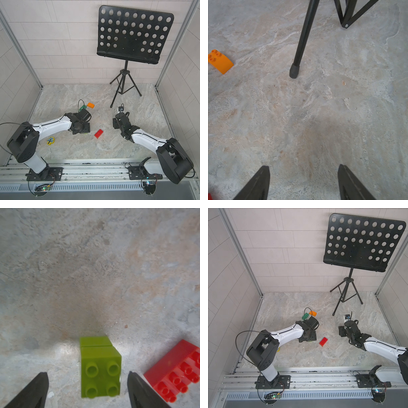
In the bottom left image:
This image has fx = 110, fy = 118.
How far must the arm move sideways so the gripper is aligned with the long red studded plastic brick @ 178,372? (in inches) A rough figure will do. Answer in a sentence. Lining my fingers up with the long red studded plastic brick @ 178,372 takes a sideways move of 4 in to the right.
